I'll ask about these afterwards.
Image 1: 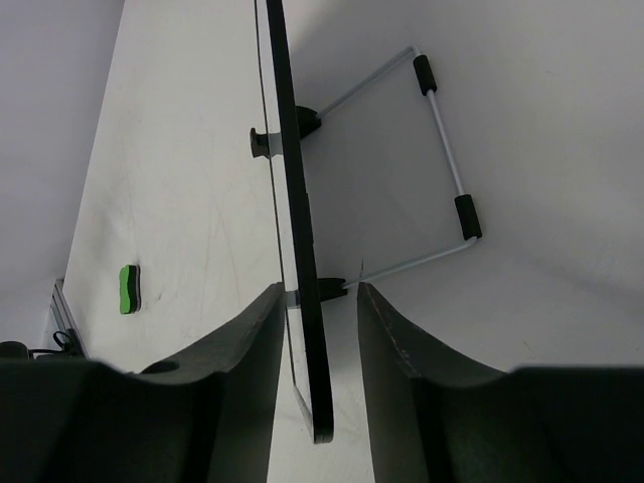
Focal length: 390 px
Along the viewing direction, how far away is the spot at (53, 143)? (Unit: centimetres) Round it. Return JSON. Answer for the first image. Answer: {"value_cm": 86}
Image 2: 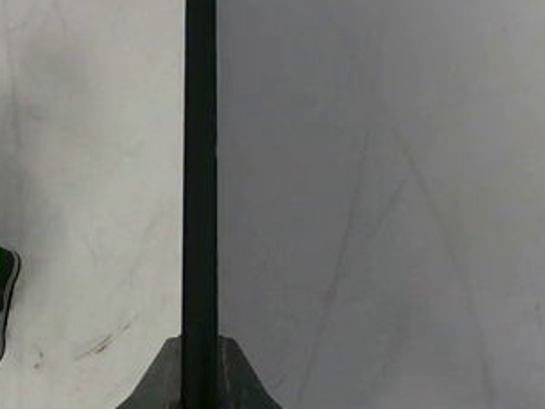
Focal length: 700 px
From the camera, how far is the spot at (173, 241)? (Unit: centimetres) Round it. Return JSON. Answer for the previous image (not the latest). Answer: {"value_cm": 53}
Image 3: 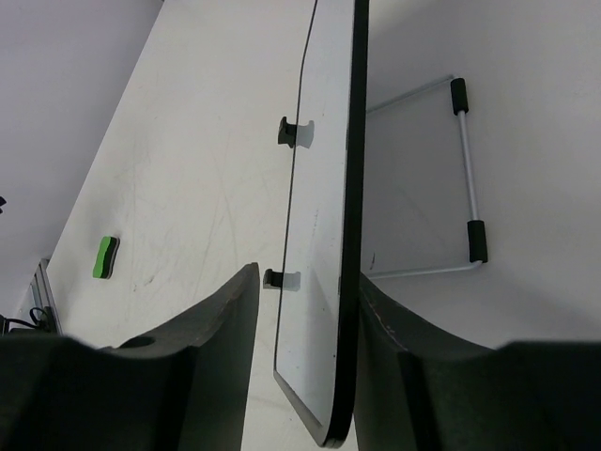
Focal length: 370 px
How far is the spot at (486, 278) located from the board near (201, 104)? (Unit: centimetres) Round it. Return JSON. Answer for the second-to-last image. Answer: {"value_cm": 17}
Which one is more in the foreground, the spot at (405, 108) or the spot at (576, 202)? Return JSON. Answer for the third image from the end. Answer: {"value": "spot at (576, 202)"}
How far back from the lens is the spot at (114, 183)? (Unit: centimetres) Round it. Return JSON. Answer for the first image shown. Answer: {"value_cm": 73}
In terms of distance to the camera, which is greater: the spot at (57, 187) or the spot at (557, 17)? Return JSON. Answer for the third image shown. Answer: {"value": "spot at (57, 187)"}
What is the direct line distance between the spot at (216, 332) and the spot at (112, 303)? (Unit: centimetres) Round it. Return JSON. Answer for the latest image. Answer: {"value_cm": 58}
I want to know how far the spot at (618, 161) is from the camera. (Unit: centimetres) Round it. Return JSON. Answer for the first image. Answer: {"value_cm": 19}
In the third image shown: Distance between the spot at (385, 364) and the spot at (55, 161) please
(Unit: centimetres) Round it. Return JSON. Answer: {"value_cm": 101}
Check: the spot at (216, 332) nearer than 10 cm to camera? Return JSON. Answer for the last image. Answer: {"value": true}
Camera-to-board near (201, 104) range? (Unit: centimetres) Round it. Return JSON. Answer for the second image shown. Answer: {"value_cm": 12}
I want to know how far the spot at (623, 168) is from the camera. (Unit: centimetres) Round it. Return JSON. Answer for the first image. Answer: {"value_cm": 19}
